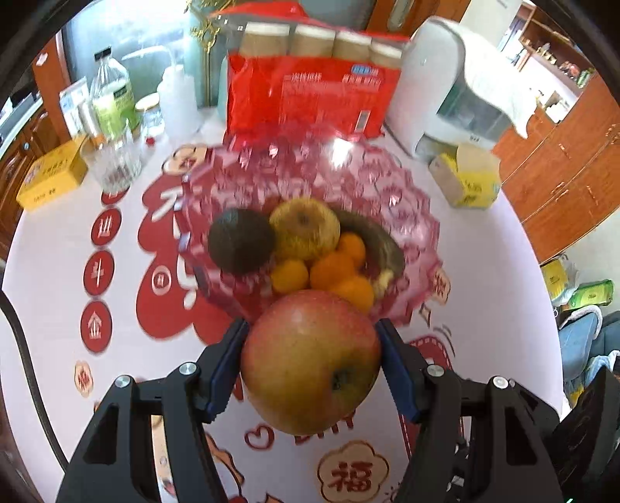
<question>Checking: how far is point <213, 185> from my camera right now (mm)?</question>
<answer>Around 229 mm</answer>
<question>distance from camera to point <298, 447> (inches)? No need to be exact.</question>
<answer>Around 7 in</answer>
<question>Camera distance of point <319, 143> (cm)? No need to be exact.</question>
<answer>Around 29 cm</answer>
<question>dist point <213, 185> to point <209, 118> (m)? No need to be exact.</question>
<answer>Around 0.23 m</answer>
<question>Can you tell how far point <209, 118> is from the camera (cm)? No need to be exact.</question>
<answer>Around 35 cm</answer>
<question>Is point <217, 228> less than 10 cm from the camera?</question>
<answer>No</answer>
